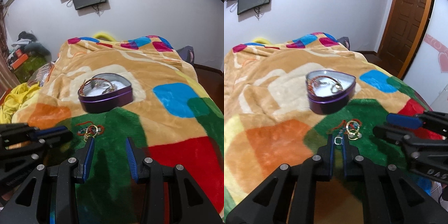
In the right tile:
- What distance is the surface at [348, 171] from the camera at, in millimetres?
- around 69 millimetres
- distance from camera to the purple heart-shaped tin near [331, 101], in millimetres?
- around 161 millimetres
- Judging by depth only, is the colorful patchwork blanket near [269, 107] nearer to the viewer than the brown door near [404, 34]?
- yes
- If I'm looking through this camera, how far away is the surface at [273, 142], in millimetres?
- around 122 millimetres
- Find the depth of the surface at [353, 177]. Answer in millimetres.
- around 66 millimetres
